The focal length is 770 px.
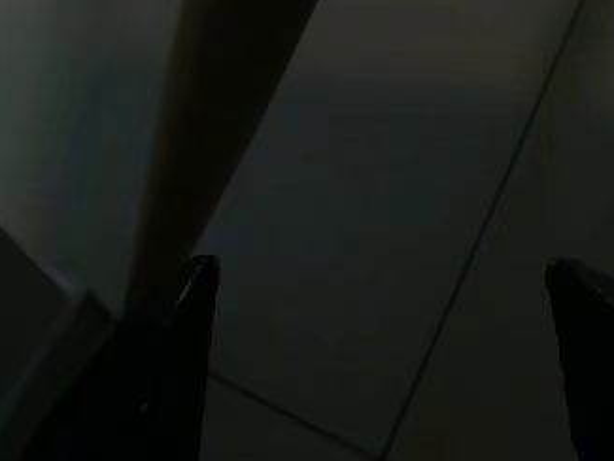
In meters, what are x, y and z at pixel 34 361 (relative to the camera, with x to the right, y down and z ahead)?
(-0.203, 0.098, 0.596)

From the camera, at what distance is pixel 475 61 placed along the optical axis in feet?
2.68

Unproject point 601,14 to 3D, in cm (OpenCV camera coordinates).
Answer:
(32.7, -24.0, 83.8)

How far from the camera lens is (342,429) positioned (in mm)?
698

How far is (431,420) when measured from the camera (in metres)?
0.70

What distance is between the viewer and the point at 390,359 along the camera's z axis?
717 millimetres

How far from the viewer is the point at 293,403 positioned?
2.303ft

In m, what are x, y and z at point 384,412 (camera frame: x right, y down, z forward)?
(0.070, 0.163, 0.703)

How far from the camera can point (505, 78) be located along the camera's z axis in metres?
0.81

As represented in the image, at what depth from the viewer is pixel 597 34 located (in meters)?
0.83

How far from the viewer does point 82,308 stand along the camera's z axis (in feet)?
2.09

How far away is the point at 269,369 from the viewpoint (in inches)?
27.92
